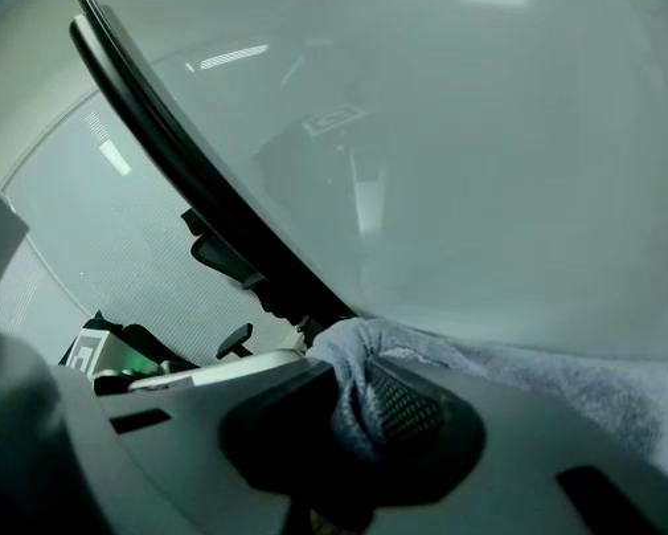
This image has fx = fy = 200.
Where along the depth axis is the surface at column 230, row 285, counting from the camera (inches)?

It's roughly 45.1 in from the lens.

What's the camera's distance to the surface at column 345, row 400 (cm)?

9.4 cm.

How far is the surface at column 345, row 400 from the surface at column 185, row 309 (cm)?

It comes to 126.5 cm.

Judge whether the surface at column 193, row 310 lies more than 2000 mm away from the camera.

No

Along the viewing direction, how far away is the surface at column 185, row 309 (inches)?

It's roughly 39.9 in from the lens.

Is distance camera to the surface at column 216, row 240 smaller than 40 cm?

No

